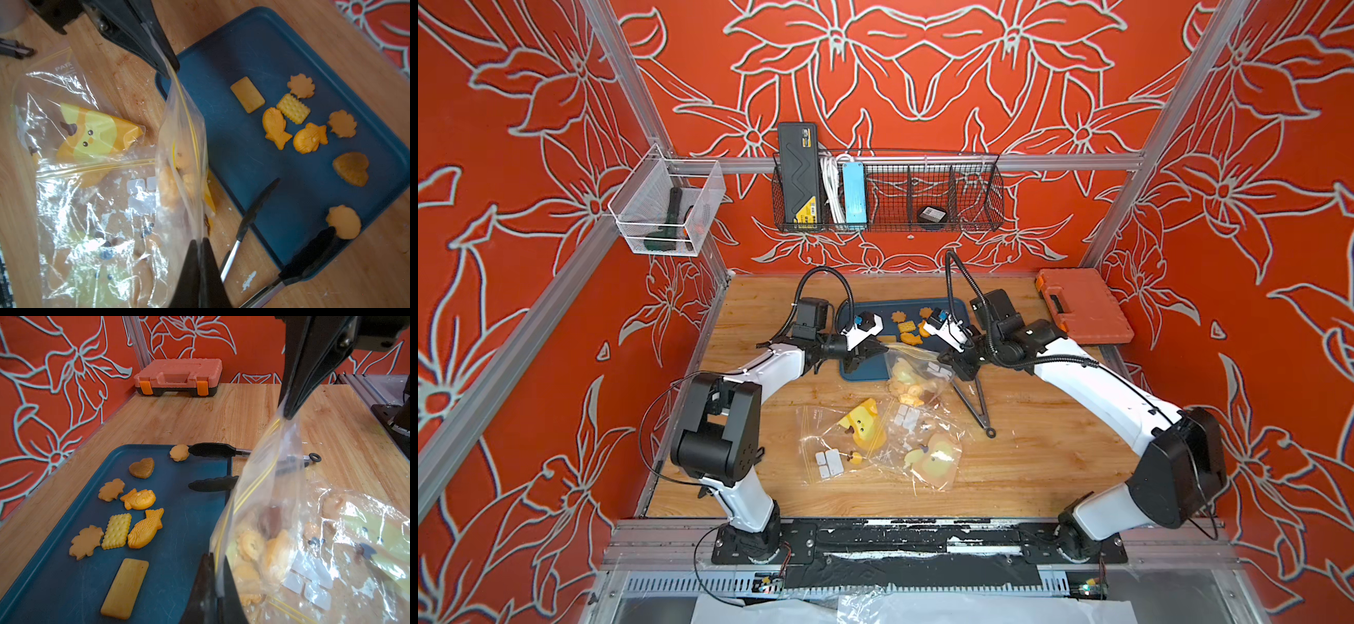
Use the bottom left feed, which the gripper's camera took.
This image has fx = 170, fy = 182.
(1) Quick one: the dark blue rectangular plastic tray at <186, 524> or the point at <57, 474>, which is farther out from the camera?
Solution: the point at <57, 474>
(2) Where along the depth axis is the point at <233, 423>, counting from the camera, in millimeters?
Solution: 446 mm
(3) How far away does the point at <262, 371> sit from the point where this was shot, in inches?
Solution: 25.3 in
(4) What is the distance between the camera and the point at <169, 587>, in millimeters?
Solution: 220 mm
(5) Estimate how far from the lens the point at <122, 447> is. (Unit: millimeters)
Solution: 411 mm
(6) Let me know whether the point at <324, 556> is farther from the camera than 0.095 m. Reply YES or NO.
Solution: YES
